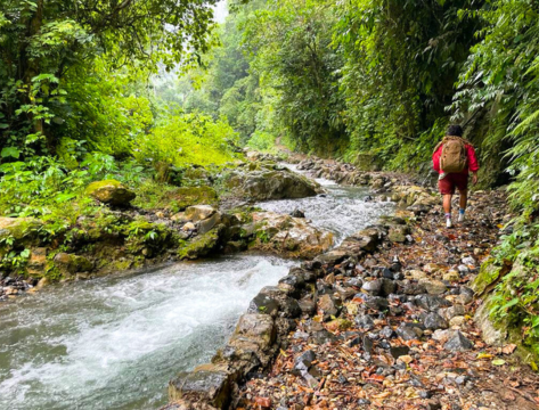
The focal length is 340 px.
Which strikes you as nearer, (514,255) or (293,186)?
(514,255)

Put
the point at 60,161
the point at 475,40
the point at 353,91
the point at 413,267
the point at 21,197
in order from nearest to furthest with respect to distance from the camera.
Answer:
the point at 413,267, the point at 21,197, the point at 60,161, the point at 475,40, the point at 353,91

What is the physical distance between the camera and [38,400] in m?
2.36

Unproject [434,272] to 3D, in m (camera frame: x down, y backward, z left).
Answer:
(0.75, -3.78, -1.79)

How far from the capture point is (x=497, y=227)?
499 cm

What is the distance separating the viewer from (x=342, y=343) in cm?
262

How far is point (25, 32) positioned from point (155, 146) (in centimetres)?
347

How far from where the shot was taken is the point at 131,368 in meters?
2.70

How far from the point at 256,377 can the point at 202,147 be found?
807 cm

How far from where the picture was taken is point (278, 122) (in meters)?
24.3

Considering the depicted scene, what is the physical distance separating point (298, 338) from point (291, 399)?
0.69 metres

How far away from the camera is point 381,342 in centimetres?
259

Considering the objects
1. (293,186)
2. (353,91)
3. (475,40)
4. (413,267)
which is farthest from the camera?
(353,91)

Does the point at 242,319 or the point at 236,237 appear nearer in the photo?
the point at 242,319

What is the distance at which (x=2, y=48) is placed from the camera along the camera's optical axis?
19.2 ft

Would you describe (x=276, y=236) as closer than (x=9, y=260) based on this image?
No

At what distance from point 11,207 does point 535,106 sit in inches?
272

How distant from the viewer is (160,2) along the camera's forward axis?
24.8 feet

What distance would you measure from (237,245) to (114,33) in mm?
5805

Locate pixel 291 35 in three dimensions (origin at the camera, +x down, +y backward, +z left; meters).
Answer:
(-8.78, -17.46, -0.91)

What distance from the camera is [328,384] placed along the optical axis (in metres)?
2.18

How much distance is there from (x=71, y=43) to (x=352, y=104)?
1061cm

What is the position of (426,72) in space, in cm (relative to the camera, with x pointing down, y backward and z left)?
(-339, -868, -391)
